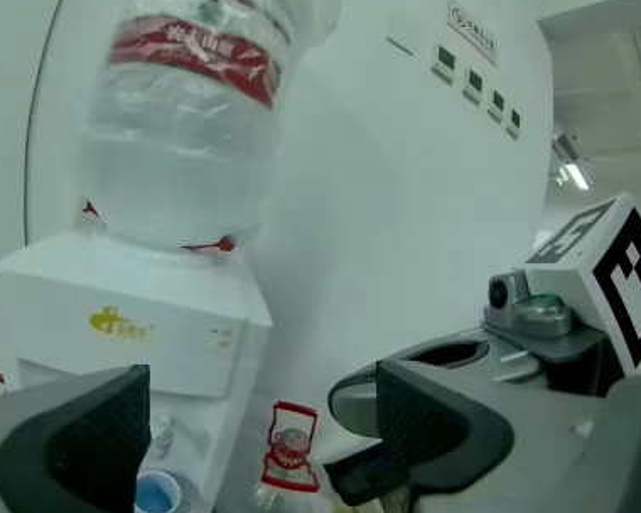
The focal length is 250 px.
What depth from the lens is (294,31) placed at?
0.25 metres

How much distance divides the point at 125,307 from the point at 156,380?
86 mm

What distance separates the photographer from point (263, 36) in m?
0.21

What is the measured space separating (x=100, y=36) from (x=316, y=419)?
0.94 meters

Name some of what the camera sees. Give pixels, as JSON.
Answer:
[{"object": "inverted water bottle", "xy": [193, 70]}]

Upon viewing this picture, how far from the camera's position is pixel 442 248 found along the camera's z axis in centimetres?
73.7

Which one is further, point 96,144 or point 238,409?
point 238,409

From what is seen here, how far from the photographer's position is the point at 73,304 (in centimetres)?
15.8

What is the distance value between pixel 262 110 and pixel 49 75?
1.490ft

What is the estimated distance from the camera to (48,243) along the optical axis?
7.68 inches

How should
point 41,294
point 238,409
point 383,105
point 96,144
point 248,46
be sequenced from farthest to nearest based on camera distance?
point 383,105, point 238,409, point 248,46, point 96,144, point 41,294

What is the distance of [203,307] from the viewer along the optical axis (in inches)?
8.51

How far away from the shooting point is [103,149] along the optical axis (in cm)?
17.6

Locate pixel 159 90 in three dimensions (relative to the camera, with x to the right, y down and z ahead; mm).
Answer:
(-138, -152, 172)

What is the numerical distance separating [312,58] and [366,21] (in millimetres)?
195

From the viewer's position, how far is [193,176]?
0.22 m

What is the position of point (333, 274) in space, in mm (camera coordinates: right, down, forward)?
(30, 41, 595)

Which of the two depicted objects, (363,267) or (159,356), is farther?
(363,267)
